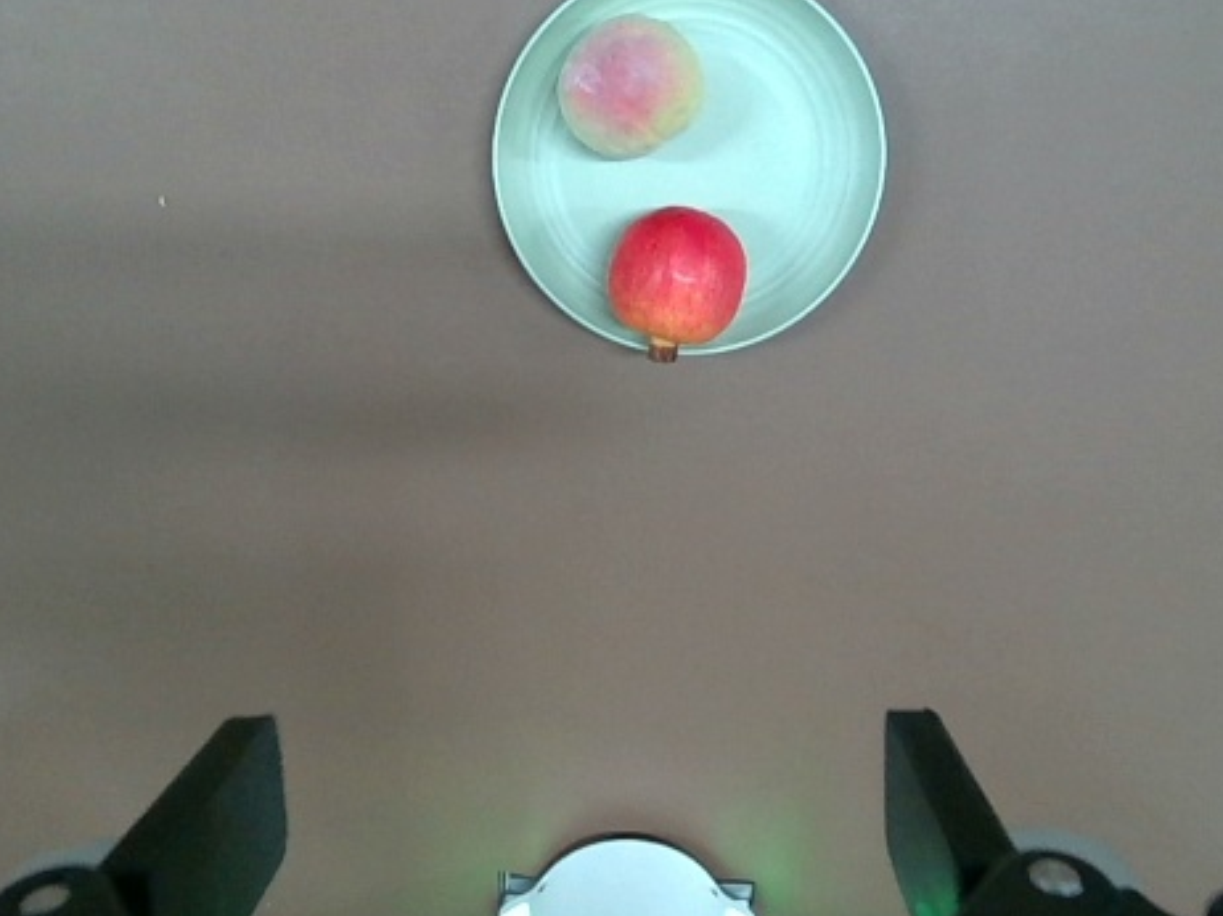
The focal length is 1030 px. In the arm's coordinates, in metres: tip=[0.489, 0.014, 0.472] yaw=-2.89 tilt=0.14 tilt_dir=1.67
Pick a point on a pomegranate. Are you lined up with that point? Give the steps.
Pomegranate: at (679, 266)
Where the gripper would land: (640, 276)
Error right in the picture ~ 0.020 m
Error up in the picture ~ 0.006 m
Picture right, in the arm's axes = (cos(yaw), sin(yaw)) = (cos(-2.89), sin(-2.89)) = (-0.969, -0.249)
Picture up, in the arm's axes = (-sin(yaw), cos(yaw)) = (0.249, -0.969)
Move = error right * picture right + error up * picture up = 0.020 * (-0.969, -0.249) + 0.006 * (0.249, -0.969) = (-0.018, -0.011) m
Target = tip + move = (0.489, 0.014) + (-0.018, -0.011) = (0.471, 0.003) m
Distance to move = sqrt((-0.018)**2 + (-0.011)**2) = 0.021 m
Lined up (within 0.02 m)? 0.021 >= 0.02, so no
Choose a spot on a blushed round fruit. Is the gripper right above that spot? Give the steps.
Blushed round fruit: at (631, 86)
Where the gripper would land: (640, 276)
Error right in the picture ~ -0.004 m
Error up in the picture ~ 0.100 m
Picture right, in the arm's axes = (cos(yaw), sin(yaw)) = (cos(-2.89), sin(-2.89)) = (-0.969, -0.249)
Picture up, in the arm's axes = (-sin(yaw), cos(yaw)) = (0.249, -0.969)
Move = error right * picture right + error up * picture up = -0.004 * (-0.969, -0.249) + 0.100 * (0.249, -0.969) = (0.029, -0.096) m
Target = tip + move = (0.489, 0.014) + (0.029, -0.096) = (0.518, -0.082) m
Distance to move = sqrt(0.029**2 + (-0.096)**2) = 0.100 m
Lined up (within 0.02 m)? 0.100 >= 0.02, so no
